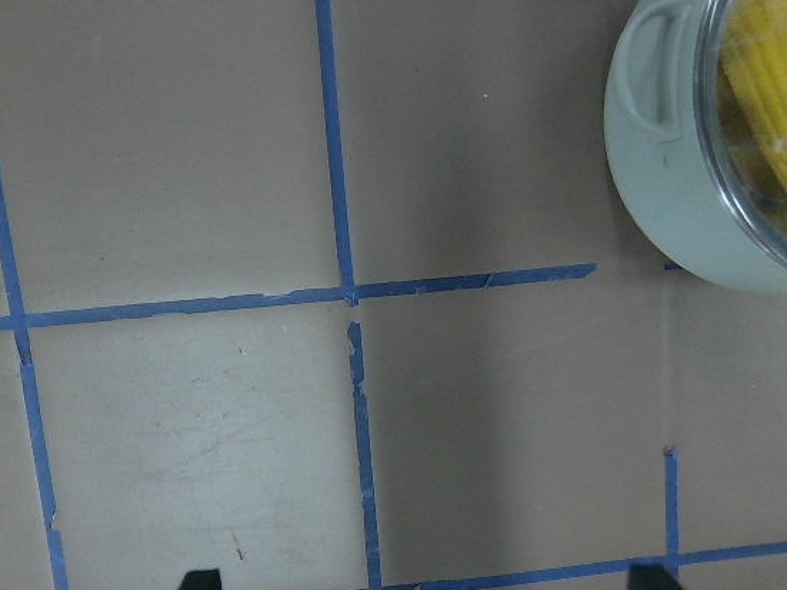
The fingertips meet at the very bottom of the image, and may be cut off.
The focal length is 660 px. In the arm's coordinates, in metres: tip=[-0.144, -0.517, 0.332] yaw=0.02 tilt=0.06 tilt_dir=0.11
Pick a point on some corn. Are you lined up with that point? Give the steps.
Corn: pixel (769, 50)
Spot straight below the gripper: (360, 374)
Gap right in the image ~ 0.239 m
Gap up in the image ~ 0.199 m
Image right, in the arm's axes = (cos(yaw), sin(yaw)) = (cos(0.02), sin(0.02)) = (1.000, 0.020)
Image up, in the arm's axes = (-sin(yaw), cos(yaw)) = (-0.020, 1.000)
Move = gap right * image right + gap up * image up = 0.239 * (1.000, 0.020) + 0.199 * (-0.020, 1.000) = (0.235, 0.204) m
New position = tip + move = (-0.144, -0.517) + (0.235, 0.204) = (0.091, -0.313) m
Length of the move = sqrt(0.235**2 + 0.204**2) = 0.311 m
Lined up (within 0.02 m)? 0.311 >= 0.02, so no
